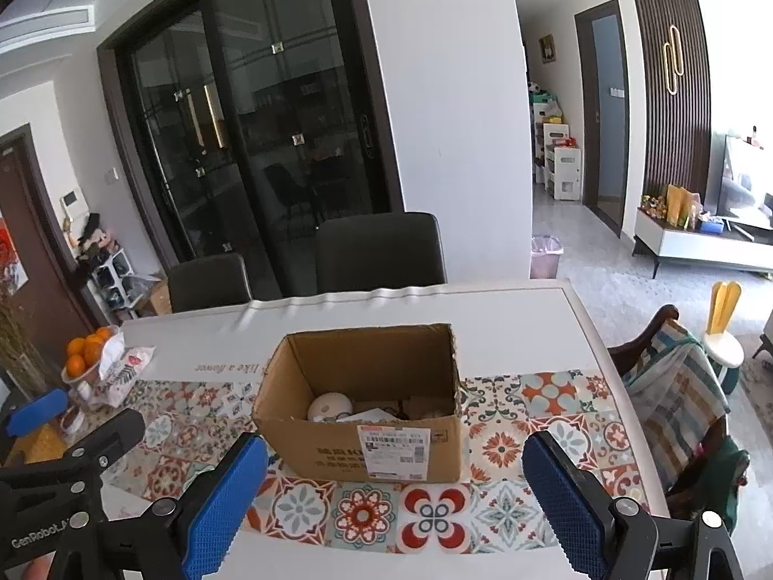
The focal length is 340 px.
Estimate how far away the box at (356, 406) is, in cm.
45.3
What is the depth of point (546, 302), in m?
0.680
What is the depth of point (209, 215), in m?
1.745
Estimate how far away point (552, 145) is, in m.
3.030
